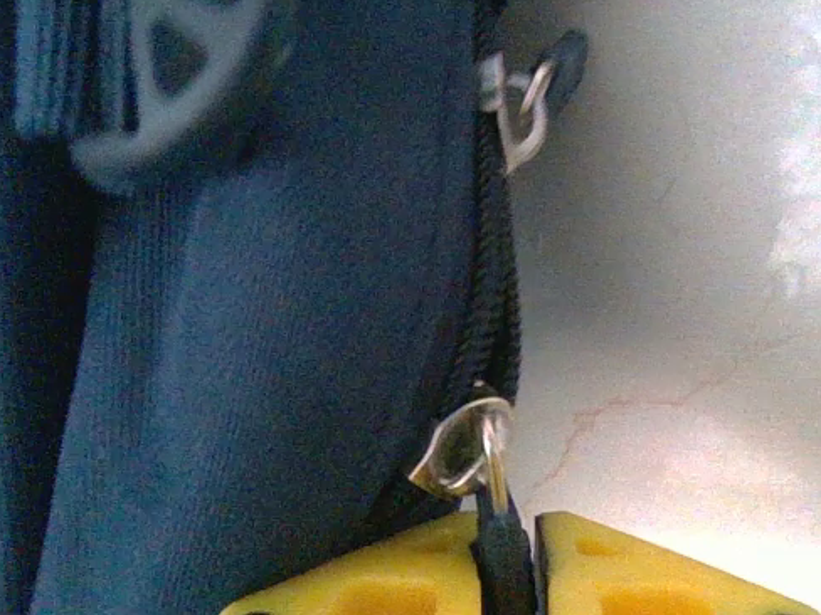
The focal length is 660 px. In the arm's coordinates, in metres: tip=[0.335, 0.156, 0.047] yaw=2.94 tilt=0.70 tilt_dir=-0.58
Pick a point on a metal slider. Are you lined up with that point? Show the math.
Metal slider: at (465, 451)
Spot straight below the gripper: (636, 458)
Gap right in the image ≈ -0.001 m
Gap up in the image ≈ 0.018 m
Image right, in the arm's axes = (cos(yaw), sin(yaw)) = (cos(2.94), sin(2.94)) = (-0.980, 0.200)
Image up, in the arm's axes = (-sin(yaw), cos(yaw)) = (-0.200, -0.980)
Move = gap right · image right + gap up · image up = -0.001 · (-0.980, 0.200) + 0.018 · (-0.200, -0.980) = (-0.003, -0.018) m
Target = tip + move = (0.335, 0.156) + (-0.003, -0.018) = (0.332, 0.138) m
Length of the move = √((-0.003)² + (-0.018)²) = 0.018 m
Lined up (within 0.02 m)? 0.018 < 0.02, so yes
